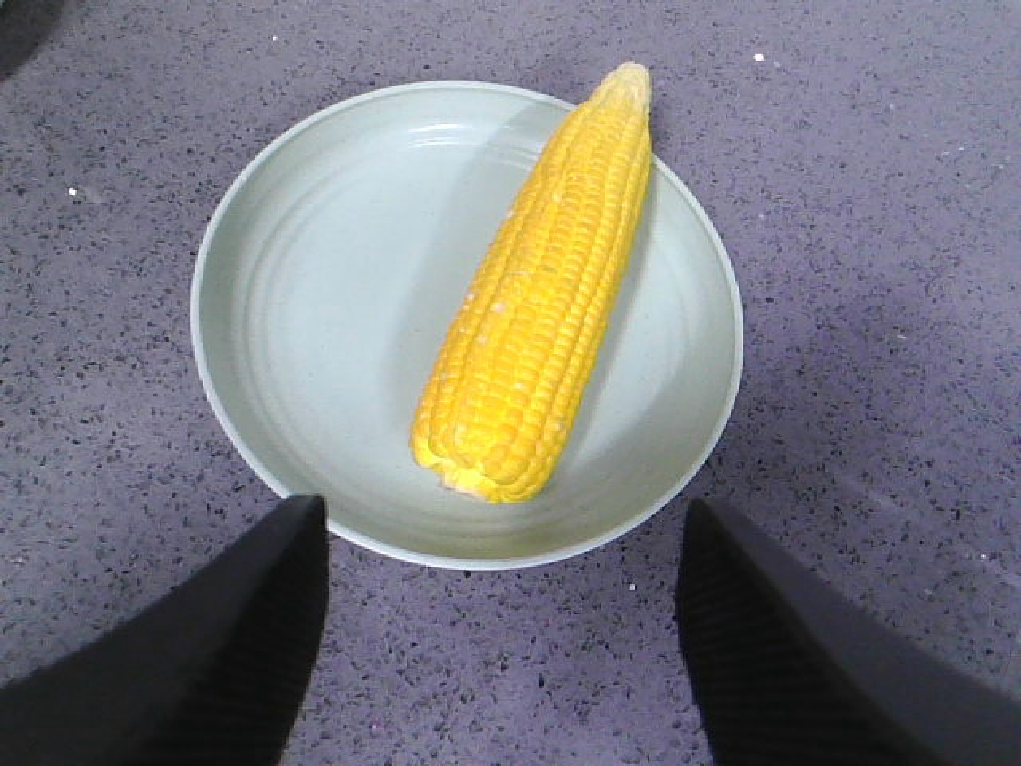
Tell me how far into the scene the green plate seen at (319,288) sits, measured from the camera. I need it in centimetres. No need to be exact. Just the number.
29

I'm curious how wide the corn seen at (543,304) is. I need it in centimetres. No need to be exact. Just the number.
5

